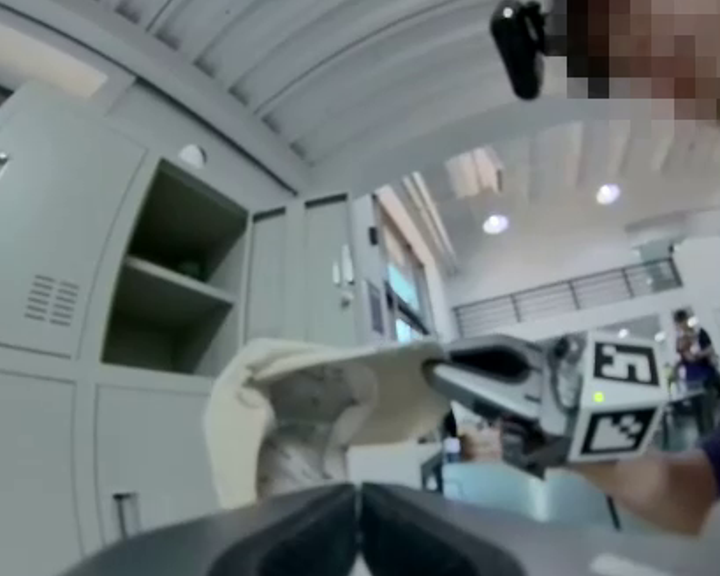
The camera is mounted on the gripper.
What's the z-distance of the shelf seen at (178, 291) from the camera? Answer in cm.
50.2 cm
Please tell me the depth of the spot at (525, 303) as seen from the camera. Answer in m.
5.636 m
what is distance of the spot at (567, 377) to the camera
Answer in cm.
16.9 cm
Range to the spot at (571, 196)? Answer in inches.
187.4 in
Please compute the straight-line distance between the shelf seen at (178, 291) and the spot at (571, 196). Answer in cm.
667.1 cm
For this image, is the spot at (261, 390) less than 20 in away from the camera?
Yes
